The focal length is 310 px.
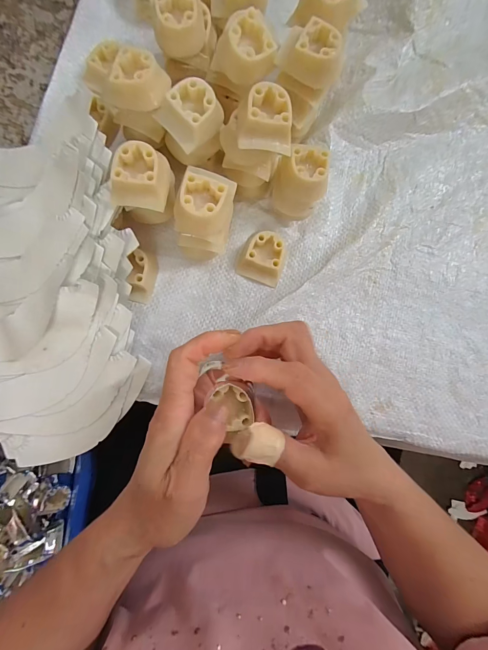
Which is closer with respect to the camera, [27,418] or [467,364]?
[27,418]

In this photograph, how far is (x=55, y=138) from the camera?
0.731 feet

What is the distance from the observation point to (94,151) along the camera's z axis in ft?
0.723

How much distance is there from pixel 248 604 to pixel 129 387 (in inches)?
6.78

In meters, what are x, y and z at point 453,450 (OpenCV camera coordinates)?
(0.187, 0.112, 0.277)

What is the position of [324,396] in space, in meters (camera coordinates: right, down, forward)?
(0.045, 0.040, 0.174)

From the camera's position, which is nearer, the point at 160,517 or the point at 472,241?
the point at 160,517

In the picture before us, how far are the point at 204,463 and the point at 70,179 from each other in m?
0.209

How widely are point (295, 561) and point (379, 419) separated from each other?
130 millimetres

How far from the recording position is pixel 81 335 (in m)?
0.234

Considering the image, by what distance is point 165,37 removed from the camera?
9.27 inches

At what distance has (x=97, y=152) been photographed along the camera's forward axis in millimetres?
221

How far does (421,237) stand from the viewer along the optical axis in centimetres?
29.3

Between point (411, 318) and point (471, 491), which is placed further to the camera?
point (471, 491)

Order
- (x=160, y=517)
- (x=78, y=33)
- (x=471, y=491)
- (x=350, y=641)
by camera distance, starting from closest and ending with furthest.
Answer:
(x=160, y=517) < (x=350, y=641) < (x=78, y=33) < (x=471, y=491)

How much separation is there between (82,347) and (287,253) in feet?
0.613

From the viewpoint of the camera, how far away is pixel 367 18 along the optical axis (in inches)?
11.73

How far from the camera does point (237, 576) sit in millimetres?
227

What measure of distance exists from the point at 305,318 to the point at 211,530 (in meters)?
0.201

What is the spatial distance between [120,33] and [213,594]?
471mm

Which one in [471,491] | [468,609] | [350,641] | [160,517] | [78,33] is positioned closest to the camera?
[160,517]

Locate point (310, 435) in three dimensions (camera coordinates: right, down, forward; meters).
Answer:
(0.040, 0.067, 0.188)

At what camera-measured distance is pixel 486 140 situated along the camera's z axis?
313mm
